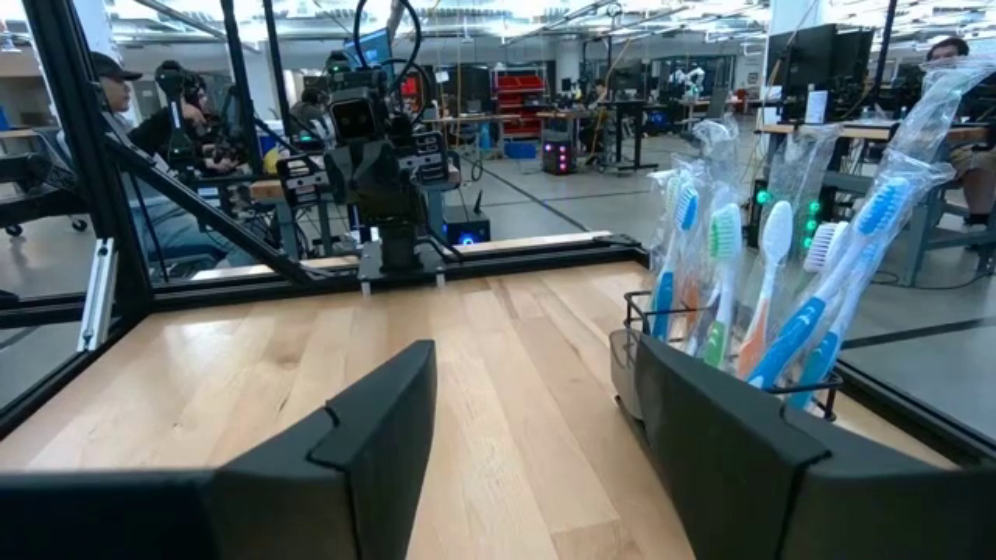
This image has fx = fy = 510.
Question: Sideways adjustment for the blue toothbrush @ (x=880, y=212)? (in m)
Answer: right: 0.172 m

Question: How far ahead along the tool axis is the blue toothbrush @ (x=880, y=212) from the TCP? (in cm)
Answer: 13.9 cm

